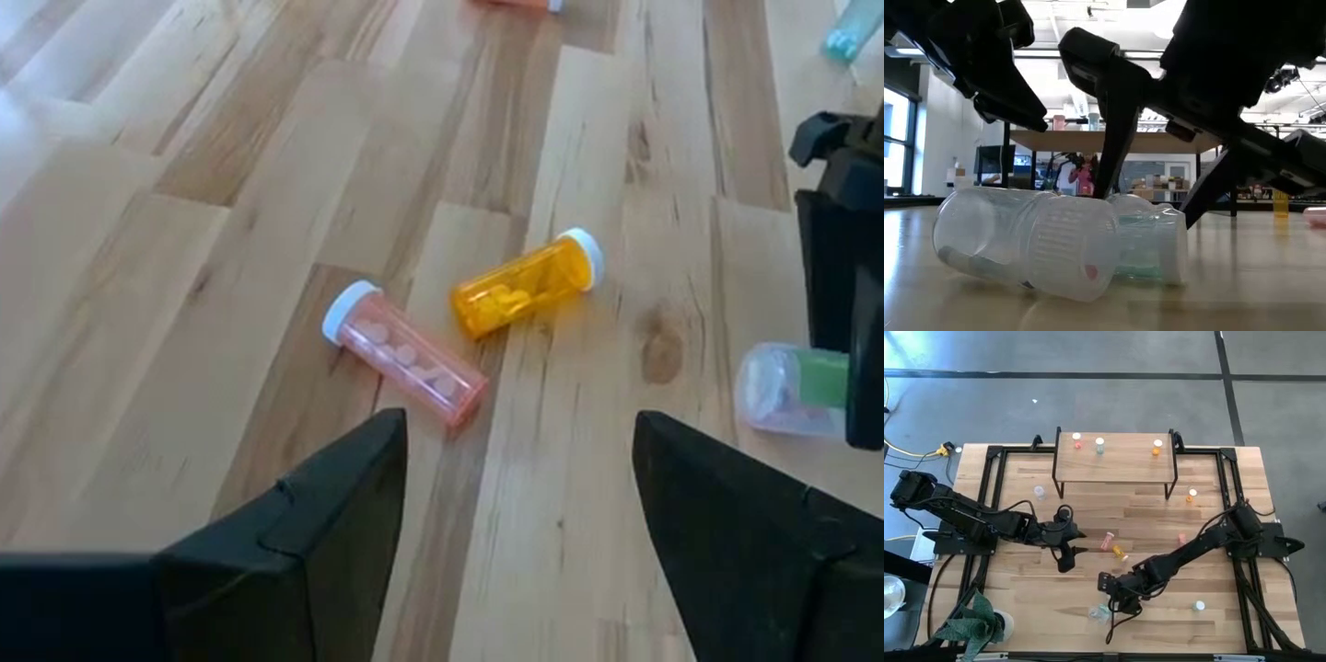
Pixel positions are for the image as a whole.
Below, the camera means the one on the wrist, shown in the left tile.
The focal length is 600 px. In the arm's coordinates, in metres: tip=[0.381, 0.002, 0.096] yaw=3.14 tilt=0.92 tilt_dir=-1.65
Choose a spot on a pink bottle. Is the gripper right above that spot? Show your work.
Pink bottle: pixel (407, 362)
Going straight down, the gripper lands at: (475, 569)
Error right in the image ≈ -0.027 m
Error up in the image ≈ 0.072 m
Image right, in the arm's axes = (cos(yaw), sin(yaw)) = (cos(3.14), sin(3.14)) = (-1.000, 0.002)
Image up, in the arm's axes = (-sin(yaw), cos(yaw)) = (-0.002, -1.000)
Move = error right × image right + error up × image up = -0.027 × (-1.000, 0.002) + 0.072 × (-0.002, -1.000) = (0.027, -0.072) m
New position = tip + move = (0.381, 0.002) + (0.027, -0.072) = (0.408, -0.070) m
Distance to move = √(0.027² + (-0.072)²) = 0.077 m
Lined up (within 0.02 m)? 0.077 ≥ 0.02, so no
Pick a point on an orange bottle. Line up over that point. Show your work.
Orange bottle: pixel (523, 290)
Going straight down, the gripper lands at: (475, 569)
Error right in the image ≈ 0.020 m
Error up in the image ≈ 0.110 m
Image right, in the arm's axes = (cos(yaw), sin(yaw)) = (cos(3.14), sin(3.14)) = (-1.000, 0.002)
Image up, in the arm's axes = (-sin(yaw), cos(yaw)) = (-0.002, -1.000)
Move = error right × image right + error up × image up = 0.020 × (-1.000, 0.002) + 0.110 × (-0.002, -1.000) = (-0.020, -0.110) m
New position = tip + move = (0.381, 0.002) + (-0.020, -0.110) = (0.361, -0.108) m
Distance to move = √((-0.020)² + (-0.110)²) = 0.112 m
Already lined up (within 0.02 m)? 0.112 ≥ 0.02, so no
